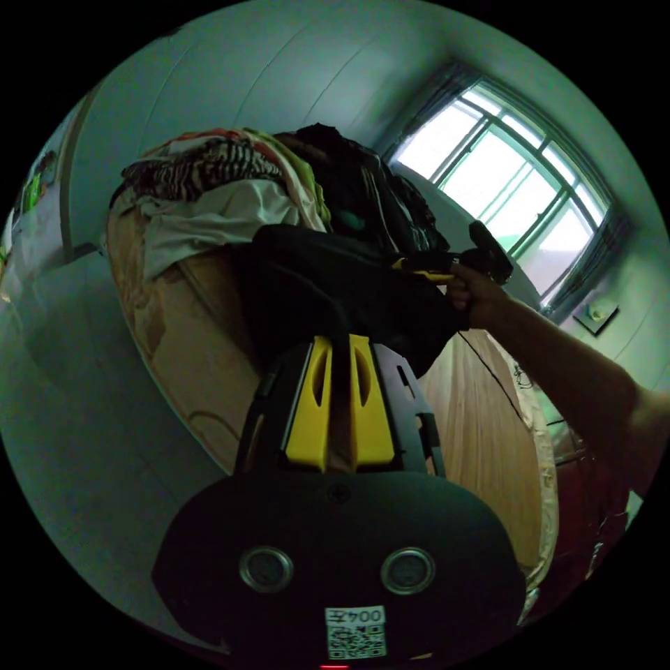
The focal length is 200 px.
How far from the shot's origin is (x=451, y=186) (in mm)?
1729

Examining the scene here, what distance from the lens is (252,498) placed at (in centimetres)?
4.2

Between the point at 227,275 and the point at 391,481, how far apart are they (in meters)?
0.33

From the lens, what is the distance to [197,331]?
0.20 meters

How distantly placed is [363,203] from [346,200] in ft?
0.21

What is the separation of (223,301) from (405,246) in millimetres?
602

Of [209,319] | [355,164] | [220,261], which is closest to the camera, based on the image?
[209,319]

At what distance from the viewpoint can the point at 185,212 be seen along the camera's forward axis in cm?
24.2

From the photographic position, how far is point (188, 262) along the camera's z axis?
0.24 m

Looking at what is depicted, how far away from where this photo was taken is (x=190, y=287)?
0.23m

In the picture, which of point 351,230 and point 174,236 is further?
point 351,230

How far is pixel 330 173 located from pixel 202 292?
59.8 centimetres

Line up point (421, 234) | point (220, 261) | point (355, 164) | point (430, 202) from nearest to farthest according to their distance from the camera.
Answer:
point (220, 261), point (355, 164), point (421, 234), point (430, 202)

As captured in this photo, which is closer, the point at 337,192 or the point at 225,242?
the point at 225,242

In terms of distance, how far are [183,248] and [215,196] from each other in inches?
4.83

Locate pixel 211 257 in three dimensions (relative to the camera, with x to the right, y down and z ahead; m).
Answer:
(-0.214, -0.140, 0.274)

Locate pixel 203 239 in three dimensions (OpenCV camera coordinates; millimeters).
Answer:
(-224, -168, 257)

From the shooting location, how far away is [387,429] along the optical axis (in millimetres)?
70

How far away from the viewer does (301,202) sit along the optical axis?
0.37m

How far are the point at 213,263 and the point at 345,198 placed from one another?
488 millimetres

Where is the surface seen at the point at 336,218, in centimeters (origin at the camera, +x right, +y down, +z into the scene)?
(-0.4, -39.4, 56.6)

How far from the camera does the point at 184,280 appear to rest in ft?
0.75

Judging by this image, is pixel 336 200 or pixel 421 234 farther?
pixel 421 234
